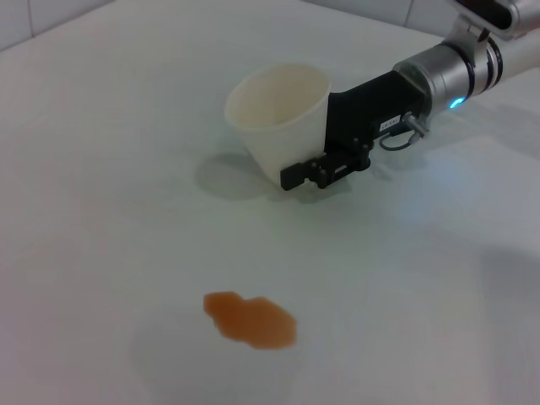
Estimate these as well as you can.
Quick one: depth of the stain? (in cm) A rough figure will do. -> 32 cm.
What's the span of the stain along its longest direction? (in cm) A rough figure will do. -> 6 cm.
What does the paper cup measure across? (in cm) A rough figure will do. -> 8 cm.
What is the Euclidean distance between the paper cup at column 276, row 109 and the stain at column 256, row 322? (in cm) A rough figure will do. -> 18 cm.
